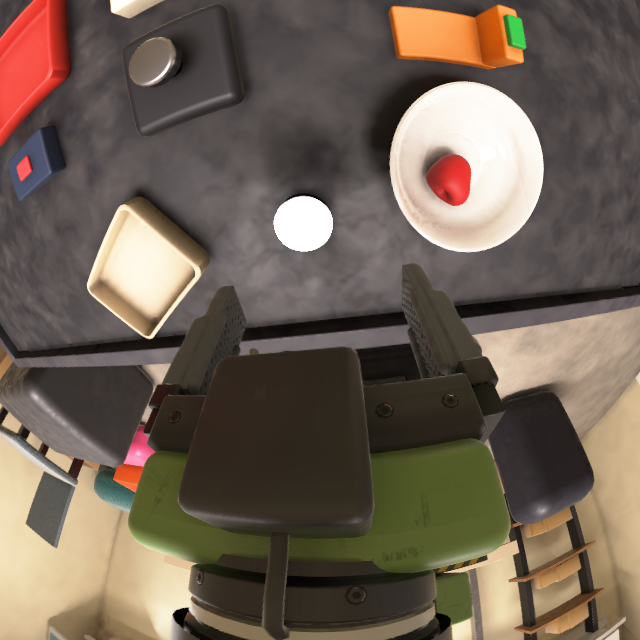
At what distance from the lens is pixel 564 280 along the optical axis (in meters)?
0.273

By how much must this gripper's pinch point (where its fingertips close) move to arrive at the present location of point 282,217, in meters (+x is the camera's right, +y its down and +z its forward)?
(-0.032, -0.075, 0.074)

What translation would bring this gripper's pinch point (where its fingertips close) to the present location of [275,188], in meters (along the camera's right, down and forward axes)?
(-0.039, -0.103, 0.069)

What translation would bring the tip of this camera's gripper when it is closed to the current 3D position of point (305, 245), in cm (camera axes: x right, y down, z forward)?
(-1.3, -5.4, 9.1)

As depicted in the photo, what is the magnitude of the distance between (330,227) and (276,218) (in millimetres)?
49

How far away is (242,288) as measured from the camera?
0.293 m

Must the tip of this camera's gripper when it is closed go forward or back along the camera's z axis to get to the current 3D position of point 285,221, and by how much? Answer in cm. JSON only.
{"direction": "forward", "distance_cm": 7.6}

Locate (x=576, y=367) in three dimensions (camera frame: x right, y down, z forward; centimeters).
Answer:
(133.3, 24.7, 98.9)

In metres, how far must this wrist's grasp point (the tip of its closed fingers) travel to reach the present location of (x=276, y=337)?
0.159

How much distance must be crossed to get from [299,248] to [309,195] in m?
0.050

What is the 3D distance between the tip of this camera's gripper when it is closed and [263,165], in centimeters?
14.1

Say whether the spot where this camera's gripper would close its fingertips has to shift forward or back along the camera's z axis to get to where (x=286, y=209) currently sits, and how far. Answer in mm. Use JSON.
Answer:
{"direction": "forward", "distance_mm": 69}

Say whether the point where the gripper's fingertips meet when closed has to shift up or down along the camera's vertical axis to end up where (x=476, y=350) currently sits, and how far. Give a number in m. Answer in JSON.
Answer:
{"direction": "down", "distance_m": 0.026}

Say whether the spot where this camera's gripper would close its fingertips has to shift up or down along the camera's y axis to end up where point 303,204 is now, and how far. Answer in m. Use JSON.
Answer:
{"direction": "up", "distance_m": 0.084}

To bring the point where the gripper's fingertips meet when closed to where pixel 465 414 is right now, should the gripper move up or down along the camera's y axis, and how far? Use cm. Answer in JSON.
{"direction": "down", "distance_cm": 3.9}

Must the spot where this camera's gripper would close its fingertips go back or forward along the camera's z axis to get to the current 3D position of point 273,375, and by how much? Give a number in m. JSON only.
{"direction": "back", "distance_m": 0.105}

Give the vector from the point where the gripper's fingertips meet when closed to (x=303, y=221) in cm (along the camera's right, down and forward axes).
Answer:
(-1.4, -7.1, 7.2)

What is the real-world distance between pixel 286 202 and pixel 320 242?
0.048m

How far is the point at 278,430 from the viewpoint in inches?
1.68

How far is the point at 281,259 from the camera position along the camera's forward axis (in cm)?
27.1
